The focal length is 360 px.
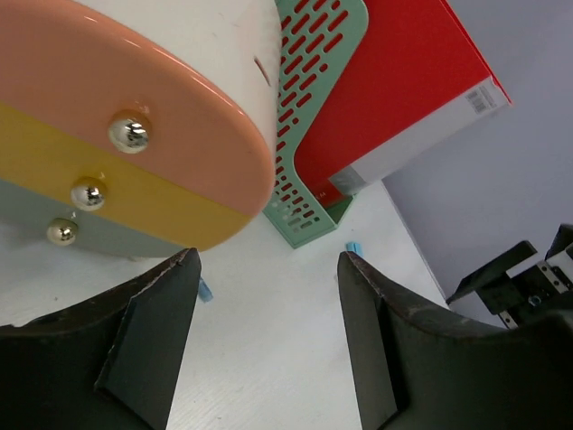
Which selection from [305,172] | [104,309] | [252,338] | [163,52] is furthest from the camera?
[305,172]

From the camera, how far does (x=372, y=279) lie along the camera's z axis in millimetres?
108

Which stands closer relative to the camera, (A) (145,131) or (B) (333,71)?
(A) (145,131)

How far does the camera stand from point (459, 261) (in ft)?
2.703

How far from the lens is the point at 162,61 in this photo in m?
0.168

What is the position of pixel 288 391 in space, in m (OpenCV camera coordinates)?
(0.003, 0.220, 0.437)

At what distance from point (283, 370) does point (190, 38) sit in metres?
0.391

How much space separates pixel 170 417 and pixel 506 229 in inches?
28.59

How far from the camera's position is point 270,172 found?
9.24 inches

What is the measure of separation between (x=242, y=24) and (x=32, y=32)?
122 mm

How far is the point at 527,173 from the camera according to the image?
700 mm

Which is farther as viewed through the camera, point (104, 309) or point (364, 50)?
point (364, 50)

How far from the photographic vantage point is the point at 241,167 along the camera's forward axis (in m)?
0.228

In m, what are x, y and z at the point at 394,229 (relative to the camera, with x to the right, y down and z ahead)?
(0.232, 0.032, 0.765)

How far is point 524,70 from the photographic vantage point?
2.161ft

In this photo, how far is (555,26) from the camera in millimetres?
619

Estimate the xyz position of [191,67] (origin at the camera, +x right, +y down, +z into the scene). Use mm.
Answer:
(-47, -73, 173)

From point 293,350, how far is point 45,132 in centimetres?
37.9

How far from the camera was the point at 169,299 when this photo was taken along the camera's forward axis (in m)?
0.112

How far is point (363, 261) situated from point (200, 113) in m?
0.122

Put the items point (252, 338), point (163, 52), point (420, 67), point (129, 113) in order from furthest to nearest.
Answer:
point (252, 338), point (420, 67), point (129, 113), point (163, 52)

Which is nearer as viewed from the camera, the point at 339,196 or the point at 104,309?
the point at 104,309

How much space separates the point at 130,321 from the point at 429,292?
30.37 inches
